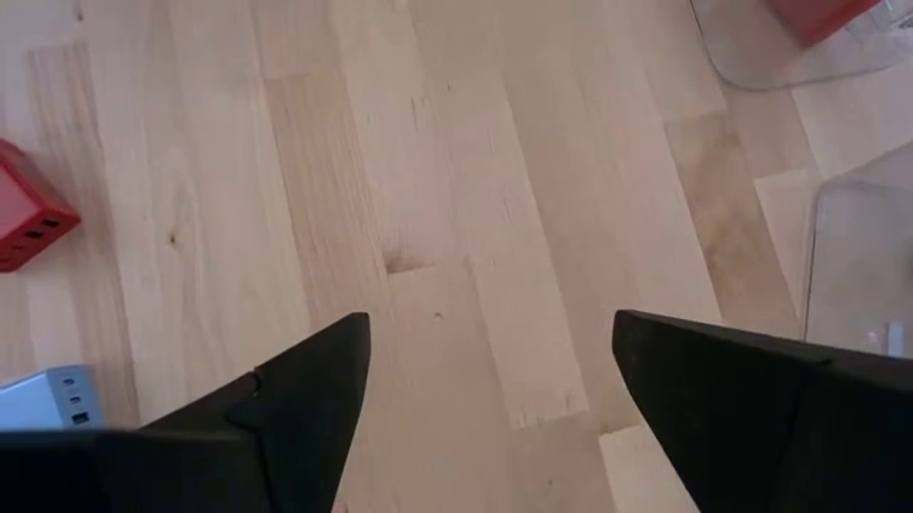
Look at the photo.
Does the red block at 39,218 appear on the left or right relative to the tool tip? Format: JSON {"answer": "left"}
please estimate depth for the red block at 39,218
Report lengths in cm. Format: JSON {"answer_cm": 23.0}
